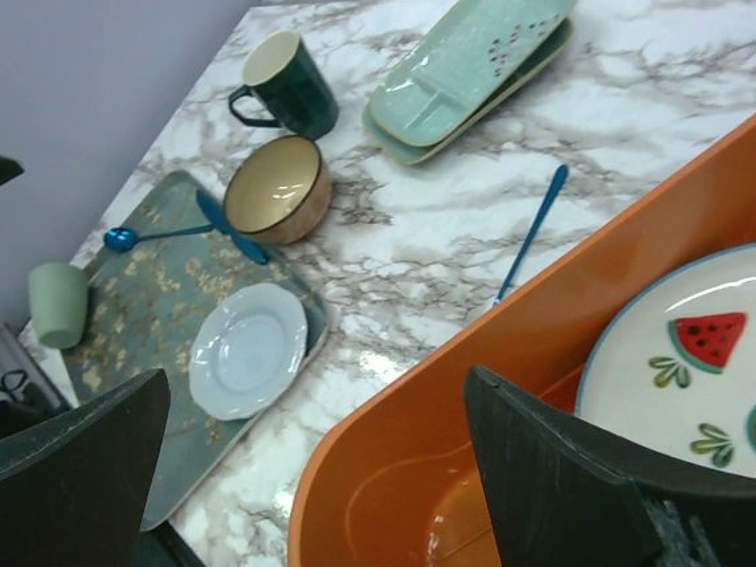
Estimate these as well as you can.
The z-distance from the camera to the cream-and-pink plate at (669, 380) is 11.2 inches.
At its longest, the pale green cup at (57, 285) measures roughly 4.7 inches.
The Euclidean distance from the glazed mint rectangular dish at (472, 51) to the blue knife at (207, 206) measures 15.1 inches.
